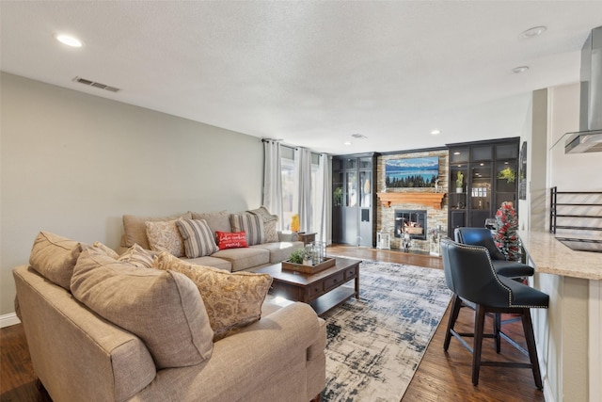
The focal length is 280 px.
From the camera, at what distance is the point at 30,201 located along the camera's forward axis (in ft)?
9.21

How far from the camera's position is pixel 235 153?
497 cm

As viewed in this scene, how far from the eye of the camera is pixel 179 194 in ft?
13.5

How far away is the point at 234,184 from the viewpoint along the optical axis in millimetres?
4965

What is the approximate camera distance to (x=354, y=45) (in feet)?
6.92

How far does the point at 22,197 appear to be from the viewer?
2.76 m

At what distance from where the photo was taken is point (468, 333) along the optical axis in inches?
98.3

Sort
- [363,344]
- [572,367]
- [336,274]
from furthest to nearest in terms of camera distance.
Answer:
[336,274] > [363,344] > [572,367]

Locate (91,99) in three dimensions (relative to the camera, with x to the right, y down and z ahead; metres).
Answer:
(-2.44, -1.18, 3.22)

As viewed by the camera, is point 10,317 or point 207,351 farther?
point 10,317

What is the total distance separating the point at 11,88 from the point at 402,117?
4461mm

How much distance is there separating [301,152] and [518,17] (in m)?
4.80

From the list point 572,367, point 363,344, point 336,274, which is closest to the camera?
point 572,367

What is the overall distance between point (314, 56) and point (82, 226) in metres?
3.13

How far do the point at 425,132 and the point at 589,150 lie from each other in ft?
8.46

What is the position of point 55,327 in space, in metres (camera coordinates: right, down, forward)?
(-1.09, 0.56, 1.23)

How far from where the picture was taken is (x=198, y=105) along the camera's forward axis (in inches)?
141

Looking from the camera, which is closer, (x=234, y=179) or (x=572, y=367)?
(x=572, y=367)

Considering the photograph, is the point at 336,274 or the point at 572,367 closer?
the point at 572,367

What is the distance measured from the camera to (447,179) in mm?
6324

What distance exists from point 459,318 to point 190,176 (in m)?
4.00

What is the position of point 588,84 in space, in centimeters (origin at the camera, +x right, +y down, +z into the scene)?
(219, -89, 211)

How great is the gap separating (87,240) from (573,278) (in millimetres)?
4250
